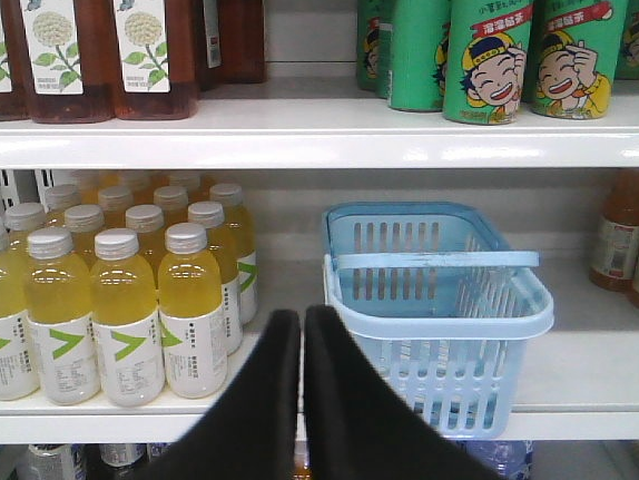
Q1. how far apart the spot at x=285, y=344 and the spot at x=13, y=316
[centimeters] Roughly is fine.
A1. 55

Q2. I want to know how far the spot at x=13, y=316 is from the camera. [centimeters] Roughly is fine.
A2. 55

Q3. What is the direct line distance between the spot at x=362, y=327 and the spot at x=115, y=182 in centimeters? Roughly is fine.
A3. 42

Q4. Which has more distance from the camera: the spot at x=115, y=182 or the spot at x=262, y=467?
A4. spot at x=115, y=182

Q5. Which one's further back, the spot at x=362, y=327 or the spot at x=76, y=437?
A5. spot at x=76, y=437

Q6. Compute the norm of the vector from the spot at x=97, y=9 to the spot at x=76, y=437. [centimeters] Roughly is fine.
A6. 43

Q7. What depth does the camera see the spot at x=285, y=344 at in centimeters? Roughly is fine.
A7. 10

